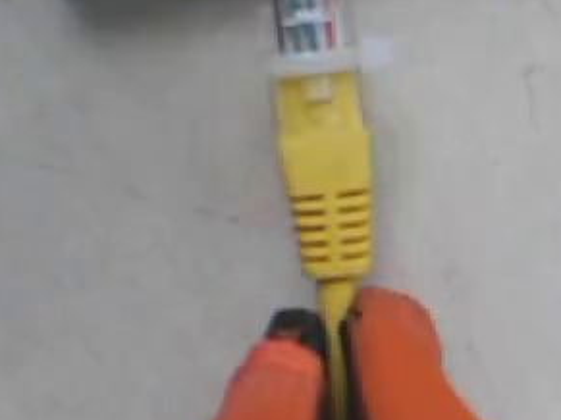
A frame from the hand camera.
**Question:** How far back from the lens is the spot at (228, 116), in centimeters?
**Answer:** Maybe 13.6 centimeters.

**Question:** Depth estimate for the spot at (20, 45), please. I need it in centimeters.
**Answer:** Looks like 13.2 centimeters.

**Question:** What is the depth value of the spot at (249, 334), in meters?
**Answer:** Depth: 0.140 meters.

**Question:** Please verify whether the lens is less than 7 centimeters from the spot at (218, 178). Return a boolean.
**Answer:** false

